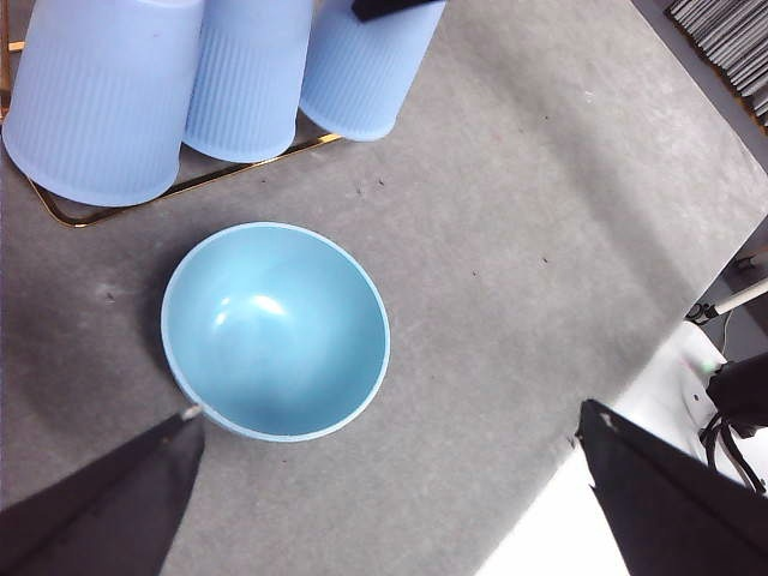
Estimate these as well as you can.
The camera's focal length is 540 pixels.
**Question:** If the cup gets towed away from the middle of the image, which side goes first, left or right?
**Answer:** left

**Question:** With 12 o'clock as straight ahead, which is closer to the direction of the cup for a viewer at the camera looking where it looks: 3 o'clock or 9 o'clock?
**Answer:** 9 o'clock

